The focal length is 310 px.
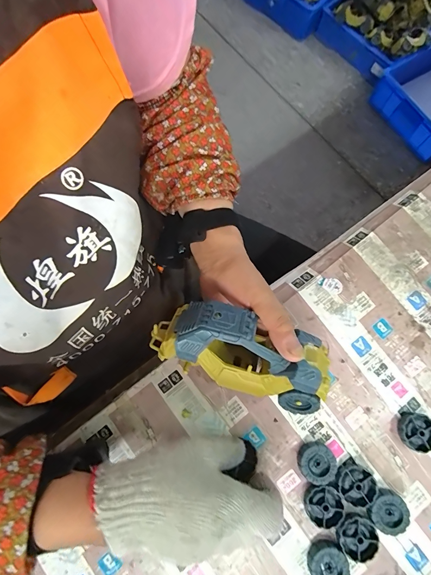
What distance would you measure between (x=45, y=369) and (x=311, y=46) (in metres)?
1.72

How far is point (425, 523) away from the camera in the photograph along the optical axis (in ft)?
1.06

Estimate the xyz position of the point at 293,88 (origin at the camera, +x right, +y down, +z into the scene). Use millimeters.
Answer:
(345, -875, 1342)

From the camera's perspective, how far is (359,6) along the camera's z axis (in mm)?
1248

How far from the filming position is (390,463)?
1.095ft

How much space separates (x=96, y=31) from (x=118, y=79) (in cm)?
3.2

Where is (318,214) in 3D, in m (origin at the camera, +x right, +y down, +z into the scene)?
(0.404, -0.285, 1.191)

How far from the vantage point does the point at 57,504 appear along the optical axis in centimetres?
23.3

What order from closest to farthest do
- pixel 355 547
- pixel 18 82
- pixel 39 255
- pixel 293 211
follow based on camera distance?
pixel 18 82
pixel 39 255
pixel 355 547
pixel 293 211

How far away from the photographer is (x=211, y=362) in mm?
283

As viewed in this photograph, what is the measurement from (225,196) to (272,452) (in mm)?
285

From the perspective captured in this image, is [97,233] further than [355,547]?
No

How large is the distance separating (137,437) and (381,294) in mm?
335

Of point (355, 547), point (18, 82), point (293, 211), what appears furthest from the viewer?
point (293, 211)

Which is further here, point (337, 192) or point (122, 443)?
point (337, 192)

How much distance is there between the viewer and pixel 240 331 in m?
0.27

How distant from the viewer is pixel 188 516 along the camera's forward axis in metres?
0.23

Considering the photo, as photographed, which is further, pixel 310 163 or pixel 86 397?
pixel 310 163

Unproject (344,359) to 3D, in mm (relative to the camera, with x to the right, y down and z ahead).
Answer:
(151, 84, 358)

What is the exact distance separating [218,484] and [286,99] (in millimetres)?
1479

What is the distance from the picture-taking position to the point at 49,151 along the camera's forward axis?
0.662ft

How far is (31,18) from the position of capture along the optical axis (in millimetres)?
171

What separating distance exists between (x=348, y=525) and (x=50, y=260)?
386 millimetres
